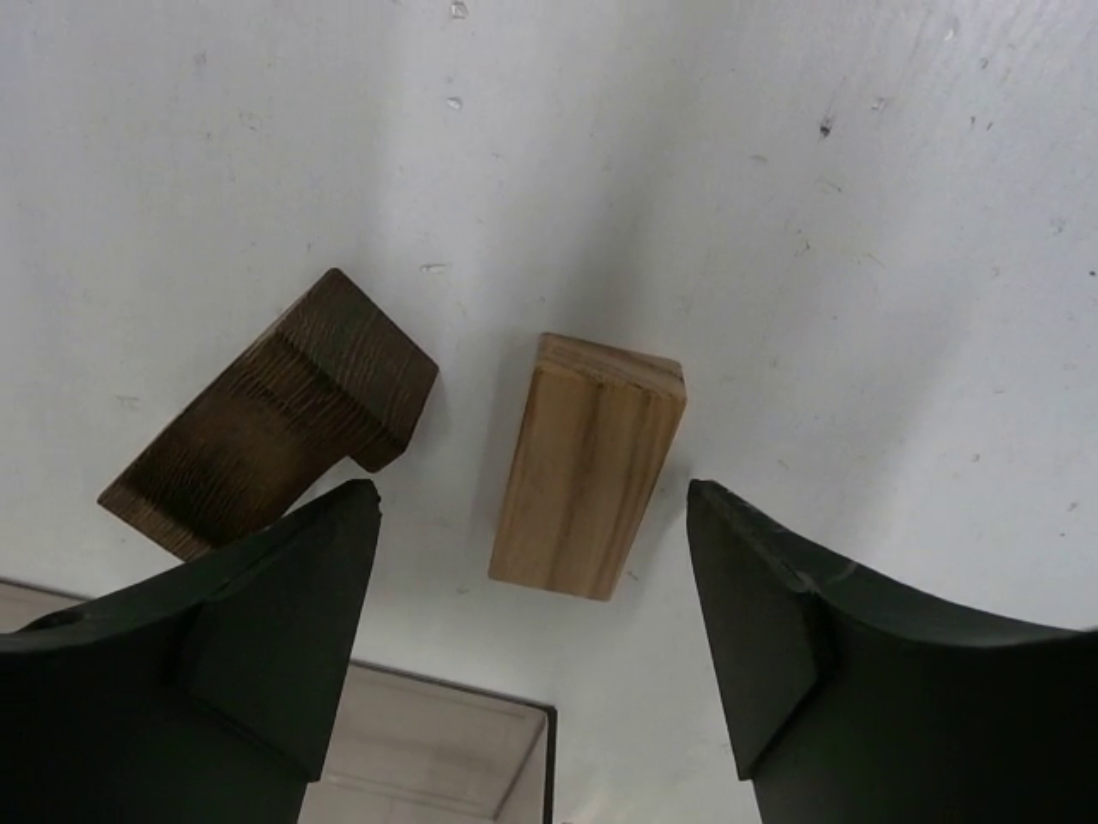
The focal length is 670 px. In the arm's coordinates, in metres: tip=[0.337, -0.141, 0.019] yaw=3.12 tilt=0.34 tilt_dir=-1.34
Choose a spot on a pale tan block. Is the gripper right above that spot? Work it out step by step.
Pale tan block: pixel (587, 464)
Where the gripper would land: (527, 494)
Error right in the picture ≈ 0.014 m
Error up in the picture ≈ 0.015 m
Picture right, in the arm's axes = (cos(yaw), sin(yaw)) = (cos(3.12), sin(3.12)) = (-1.000, 0.022)
Picture up, in the arm's axes = (-sin(yaw), cos(yaw)) = (-0.022, -1.000)
Move = error right × picture right + error up × picture up = 0.014 × (-1.000, 0.022) + 0.015 × (-0.022, -1.000) = (-0.014, -0.015) m
New position = tip + move = (0.337, -0.141) + (-0.014, -0.015) = (0.323, -0.156) m
Length of the move = √((-0.014)² + (-0.015)²) = 0.021 m
Lined up (within 0.02 m)? 0.021 ≥ 0.02, so no
